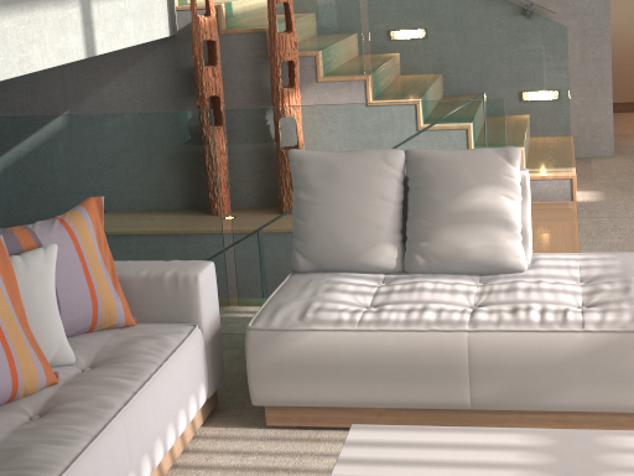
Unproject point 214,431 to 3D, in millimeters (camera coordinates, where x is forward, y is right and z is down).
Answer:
(4057, -369, 695)

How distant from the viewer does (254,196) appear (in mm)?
5254

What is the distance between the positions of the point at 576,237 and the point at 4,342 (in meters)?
3.73

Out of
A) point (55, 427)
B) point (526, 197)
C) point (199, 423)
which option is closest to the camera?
point (55, 427)

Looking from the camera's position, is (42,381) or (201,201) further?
(201,201)

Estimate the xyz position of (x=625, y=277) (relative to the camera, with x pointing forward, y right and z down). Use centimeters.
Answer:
(415, 117, 15)

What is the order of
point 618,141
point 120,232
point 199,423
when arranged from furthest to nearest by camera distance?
point 618,141 > point 120,232 > point 199,423

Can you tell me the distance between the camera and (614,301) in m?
3.88

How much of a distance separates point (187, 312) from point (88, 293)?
36 cm

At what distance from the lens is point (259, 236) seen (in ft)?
17.4

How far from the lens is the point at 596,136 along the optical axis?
822 cm

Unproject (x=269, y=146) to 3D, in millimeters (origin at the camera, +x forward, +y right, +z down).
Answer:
(5172, -226, -432)

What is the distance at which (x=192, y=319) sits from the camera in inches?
158

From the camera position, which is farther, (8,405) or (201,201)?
(201,201)

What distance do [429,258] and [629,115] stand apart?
20.3 feet

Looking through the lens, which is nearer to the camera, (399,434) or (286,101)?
(399,434)

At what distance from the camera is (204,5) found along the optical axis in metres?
7.14

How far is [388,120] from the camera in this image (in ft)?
16.5

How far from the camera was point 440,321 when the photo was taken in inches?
150

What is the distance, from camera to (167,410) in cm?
363

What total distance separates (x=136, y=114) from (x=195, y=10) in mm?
1897

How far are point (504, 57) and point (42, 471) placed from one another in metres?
4.74

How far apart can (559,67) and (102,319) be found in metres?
3.96
